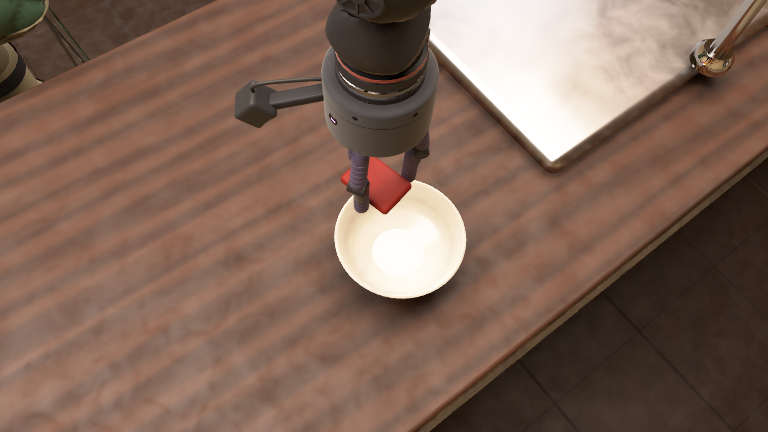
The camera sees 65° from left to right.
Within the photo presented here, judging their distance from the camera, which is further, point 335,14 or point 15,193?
point 15,193

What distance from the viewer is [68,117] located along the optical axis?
807 mm

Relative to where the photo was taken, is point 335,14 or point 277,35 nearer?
point 335,14

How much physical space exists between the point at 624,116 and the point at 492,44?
0.207 metres

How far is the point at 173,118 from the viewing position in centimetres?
81.2

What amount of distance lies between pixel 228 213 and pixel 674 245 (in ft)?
4.757

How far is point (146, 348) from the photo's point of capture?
2.208 ft

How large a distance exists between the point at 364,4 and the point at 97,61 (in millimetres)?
669

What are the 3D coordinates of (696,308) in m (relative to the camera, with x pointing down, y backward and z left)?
(0.257, -1.672, -0.867)

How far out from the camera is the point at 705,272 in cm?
172.2

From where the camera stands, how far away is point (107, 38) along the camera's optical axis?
202.7 centimetres

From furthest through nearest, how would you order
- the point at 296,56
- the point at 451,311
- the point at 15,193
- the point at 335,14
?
the point at 296,56, the point at 15,193, the point at 451,311, the point at 335,14

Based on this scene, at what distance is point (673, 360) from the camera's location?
1.604 meters

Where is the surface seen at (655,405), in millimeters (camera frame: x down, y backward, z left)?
(487, -1550, -698)

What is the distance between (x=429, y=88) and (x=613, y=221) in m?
0.448

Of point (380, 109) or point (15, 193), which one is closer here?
point (380, 109)

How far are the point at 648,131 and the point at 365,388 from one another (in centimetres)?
52.0

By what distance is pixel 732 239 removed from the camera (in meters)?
1.773

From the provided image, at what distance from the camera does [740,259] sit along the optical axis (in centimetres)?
174.5

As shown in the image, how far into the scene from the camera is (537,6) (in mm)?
894

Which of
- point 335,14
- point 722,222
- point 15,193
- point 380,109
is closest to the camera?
point 335,14

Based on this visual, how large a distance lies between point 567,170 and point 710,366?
1116 millimetres

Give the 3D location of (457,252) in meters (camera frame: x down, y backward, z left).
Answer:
(0.042, -0.691, -0.084)
